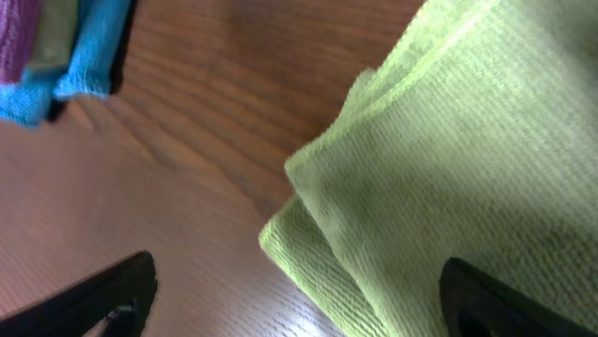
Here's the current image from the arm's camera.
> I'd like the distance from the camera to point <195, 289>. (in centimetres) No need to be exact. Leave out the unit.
18
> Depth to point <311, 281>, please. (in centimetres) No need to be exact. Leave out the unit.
12
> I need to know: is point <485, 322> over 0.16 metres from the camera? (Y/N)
N
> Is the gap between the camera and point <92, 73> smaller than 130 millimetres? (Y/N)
N
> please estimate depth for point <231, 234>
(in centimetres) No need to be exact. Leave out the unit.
17
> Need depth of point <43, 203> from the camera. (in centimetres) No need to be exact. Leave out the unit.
25
